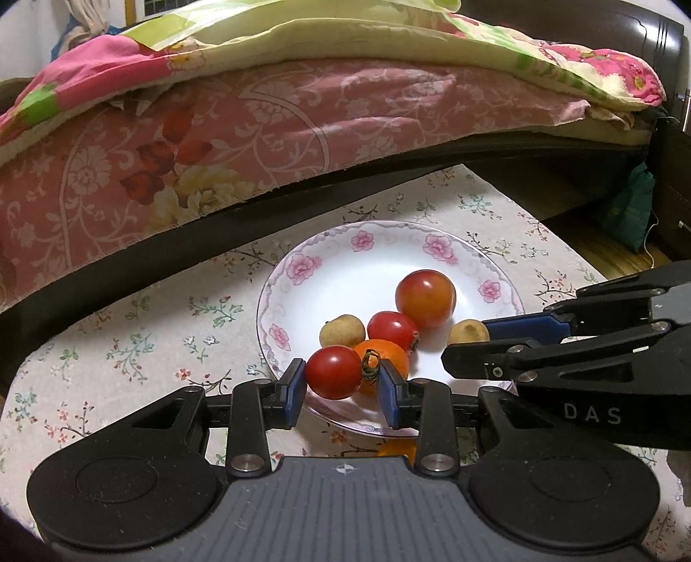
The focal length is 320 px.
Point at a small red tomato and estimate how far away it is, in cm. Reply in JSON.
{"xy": [392, 327], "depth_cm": 19.4}
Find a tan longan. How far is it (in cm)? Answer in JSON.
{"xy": [340, 333], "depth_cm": 19.6}
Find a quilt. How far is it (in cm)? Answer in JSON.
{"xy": [388, 39], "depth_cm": 24.6}
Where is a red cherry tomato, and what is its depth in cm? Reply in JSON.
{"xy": [333, 371], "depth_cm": 14.4}
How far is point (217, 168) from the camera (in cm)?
23.3
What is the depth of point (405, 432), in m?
0.151
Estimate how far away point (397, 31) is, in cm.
24.2
